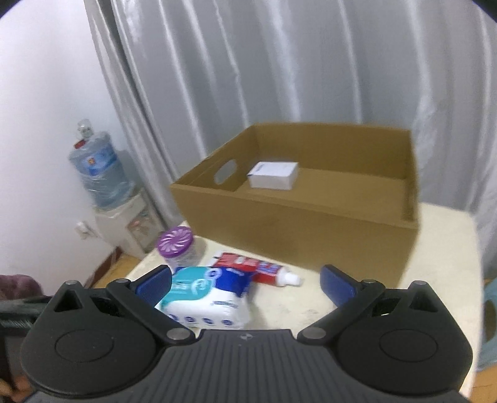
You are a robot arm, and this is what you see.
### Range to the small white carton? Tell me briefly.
Around 46.5 centimetres.

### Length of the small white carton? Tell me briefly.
It's 10.5 centimetres long.

